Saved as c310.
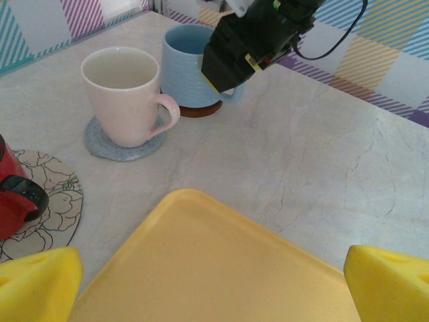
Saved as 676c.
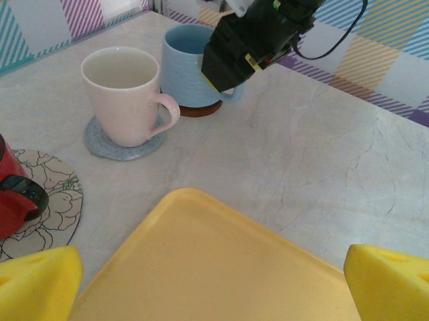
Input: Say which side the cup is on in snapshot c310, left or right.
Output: left
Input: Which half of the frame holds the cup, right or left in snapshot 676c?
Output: left
